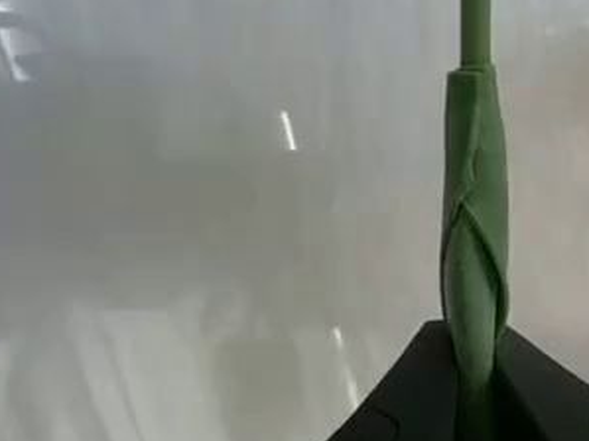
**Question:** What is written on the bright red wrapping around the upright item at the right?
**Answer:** The wrapping around that item is green rather than red, and no writing is visible on it.

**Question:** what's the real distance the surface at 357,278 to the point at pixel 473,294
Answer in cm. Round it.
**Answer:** 10 cm.

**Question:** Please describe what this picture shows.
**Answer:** A long green item with a folded, overlapping outer layer extends down the right side to a black gripper, in front of a shiny, pale greyish surface with a few bright reflections.

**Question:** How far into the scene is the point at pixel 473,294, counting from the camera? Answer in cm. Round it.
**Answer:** 8 cm.

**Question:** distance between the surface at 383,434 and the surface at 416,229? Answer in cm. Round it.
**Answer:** 13 cm.

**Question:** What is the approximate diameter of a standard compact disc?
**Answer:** About 12 centimetres

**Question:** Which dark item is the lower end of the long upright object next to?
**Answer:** The black gripper at the bottom edge

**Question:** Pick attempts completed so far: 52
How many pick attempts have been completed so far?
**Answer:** A total of 52 pick attempts have been completed so far.

